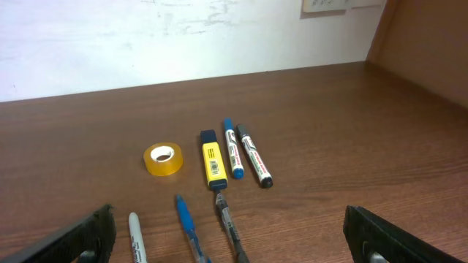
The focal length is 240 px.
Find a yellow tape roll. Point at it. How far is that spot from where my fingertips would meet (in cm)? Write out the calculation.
Where the fingertips would meet: at (231, 217), depth ≈ 9.5 cm
Yellow tape roll: at (163, 154), depth ≈ 35.2 cm
Forward = object depth - fingertip depth = 35.2 - 9.5 = 25.7 cm
Right of the fingertips ≈ -10.1 cm
Down from the fingertips ≈ 0.1 cm
Distance = sqrt(forward^2 + right^2 + down^2) = sqrt(25.7^2 + (-10.1)^2 + 0.1^2) = 27.6 cm
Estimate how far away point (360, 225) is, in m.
0.084
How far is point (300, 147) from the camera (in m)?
0.374
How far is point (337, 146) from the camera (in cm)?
37.5
